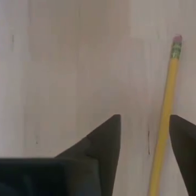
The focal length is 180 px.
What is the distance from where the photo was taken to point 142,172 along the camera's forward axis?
5.97 inches

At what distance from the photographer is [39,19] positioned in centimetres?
16.7

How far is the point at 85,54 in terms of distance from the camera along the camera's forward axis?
161 millimetres

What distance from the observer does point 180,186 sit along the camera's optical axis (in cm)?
14.6

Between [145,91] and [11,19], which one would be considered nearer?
[145,91]

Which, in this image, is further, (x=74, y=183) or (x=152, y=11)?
(x=152, y=11)

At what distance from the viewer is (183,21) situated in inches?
5.75

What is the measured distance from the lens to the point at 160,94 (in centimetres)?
14.9

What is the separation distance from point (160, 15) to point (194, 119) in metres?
0.098

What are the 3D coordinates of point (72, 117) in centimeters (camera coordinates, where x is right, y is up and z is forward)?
(-2.2, -1.8, 16.2)

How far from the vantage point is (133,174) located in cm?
15.3

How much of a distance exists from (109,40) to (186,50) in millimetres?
70

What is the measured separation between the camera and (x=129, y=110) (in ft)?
0.505

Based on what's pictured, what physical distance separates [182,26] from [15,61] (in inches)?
6.00

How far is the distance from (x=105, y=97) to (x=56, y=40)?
6.7cm

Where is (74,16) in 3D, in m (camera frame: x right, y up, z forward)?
(-0.021, 0.073, 0.162)

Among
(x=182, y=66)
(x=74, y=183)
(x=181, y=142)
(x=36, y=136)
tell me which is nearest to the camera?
(x=74, y=183)
